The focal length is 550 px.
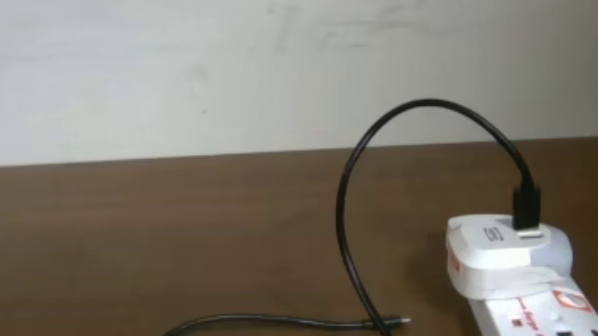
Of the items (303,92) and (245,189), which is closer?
(245,189)

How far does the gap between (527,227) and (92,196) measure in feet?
1.330

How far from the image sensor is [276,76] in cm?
59.2

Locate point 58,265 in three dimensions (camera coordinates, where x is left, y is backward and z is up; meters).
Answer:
(0.199, -0.433, -0.081)

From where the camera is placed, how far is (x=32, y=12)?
557 millimetres

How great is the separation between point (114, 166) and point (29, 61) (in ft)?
0.462

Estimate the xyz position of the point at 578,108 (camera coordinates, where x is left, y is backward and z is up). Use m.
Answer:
(-0.298, -0.615, 0.062)

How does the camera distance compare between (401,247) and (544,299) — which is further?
(401,247)

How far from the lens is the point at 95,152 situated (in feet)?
2.042

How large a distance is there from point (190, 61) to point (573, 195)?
39.4 cm

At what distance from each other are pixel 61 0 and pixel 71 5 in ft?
0.036

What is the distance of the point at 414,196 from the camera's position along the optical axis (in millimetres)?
520

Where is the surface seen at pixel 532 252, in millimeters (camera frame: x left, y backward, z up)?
(-139, -333, -51)

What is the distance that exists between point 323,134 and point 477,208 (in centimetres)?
19.5

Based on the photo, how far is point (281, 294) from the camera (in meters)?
0.392

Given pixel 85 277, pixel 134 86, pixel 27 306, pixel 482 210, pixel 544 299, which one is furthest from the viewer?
pixel 134 86

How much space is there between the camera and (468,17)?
57.4 cm

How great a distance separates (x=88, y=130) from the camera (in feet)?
2.006

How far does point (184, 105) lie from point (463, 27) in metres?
0.300

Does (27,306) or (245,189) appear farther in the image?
(245,189)

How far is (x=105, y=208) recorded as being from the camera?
1.714 ft

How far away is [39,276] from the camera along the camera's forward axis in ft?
1.382

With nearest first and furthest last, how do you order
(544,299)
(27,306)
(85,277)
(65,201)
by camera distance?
(544,299)
(27,306)
(85,277)
(65,201)
